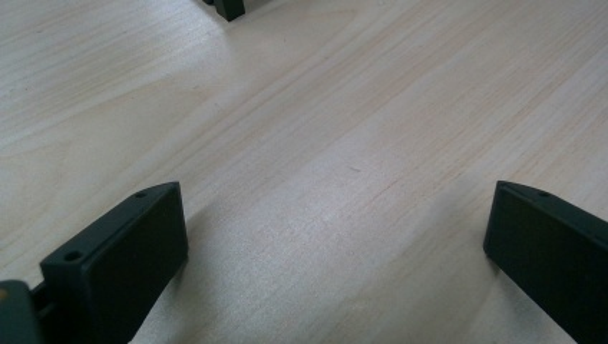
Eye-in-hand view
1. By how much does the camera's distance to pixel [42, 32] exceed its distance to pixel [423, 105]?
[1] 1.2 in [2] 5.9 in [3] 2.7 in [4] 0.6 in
[1]
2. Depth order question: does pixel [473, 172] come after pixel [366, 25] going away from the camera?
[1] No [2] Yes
[1]
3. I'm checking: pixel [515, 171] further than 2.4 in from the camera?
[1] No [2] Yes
[2]
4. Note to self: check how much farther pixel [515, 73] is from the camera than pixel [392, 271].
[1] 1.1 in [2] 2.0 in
[2]
